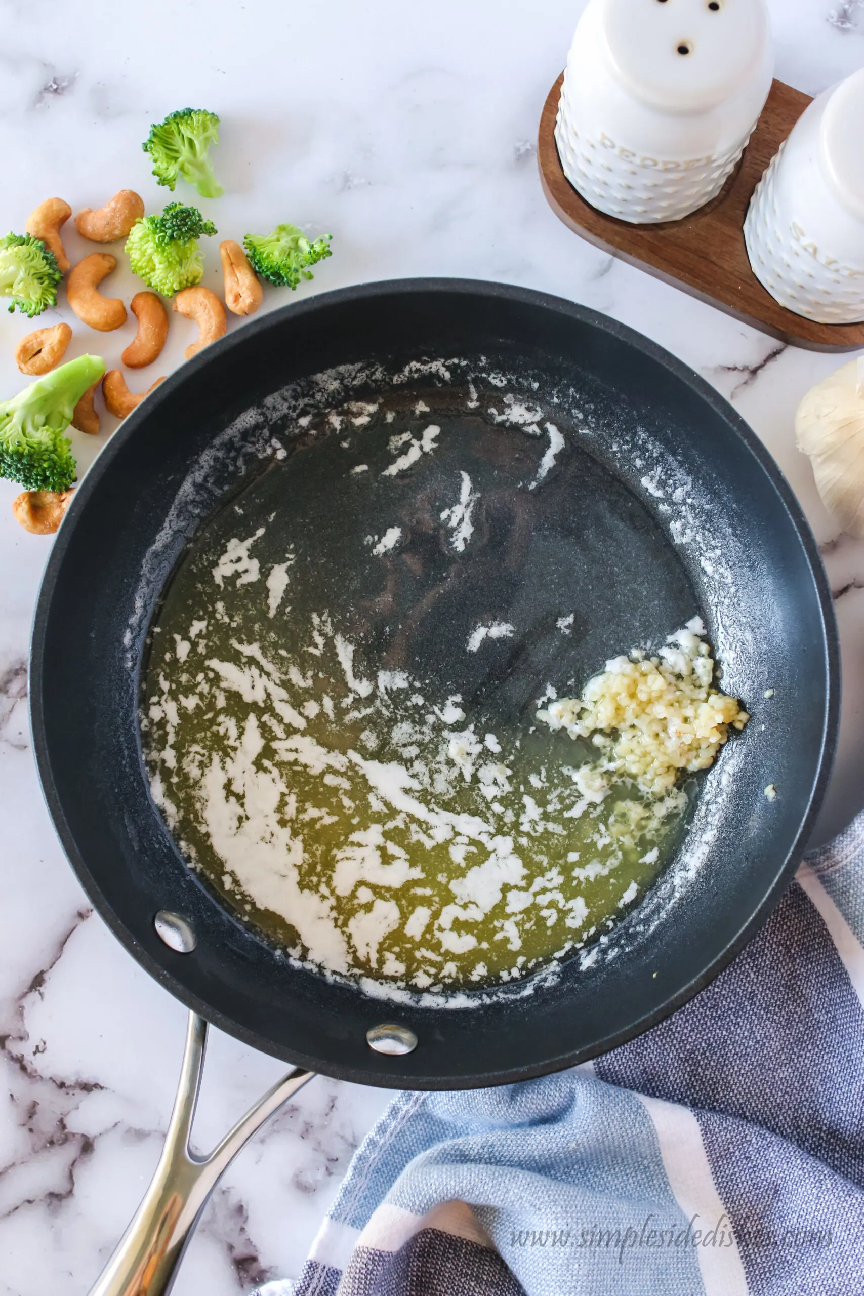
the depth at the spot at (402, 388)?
18.8 in
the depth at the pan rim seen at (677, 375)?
16.9 in
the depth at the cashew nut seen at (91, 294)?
18.0 in
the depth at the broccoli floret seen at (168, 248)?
17.5 in
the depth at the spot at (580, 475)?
18.7 in
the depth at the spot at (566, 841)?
18.3 in
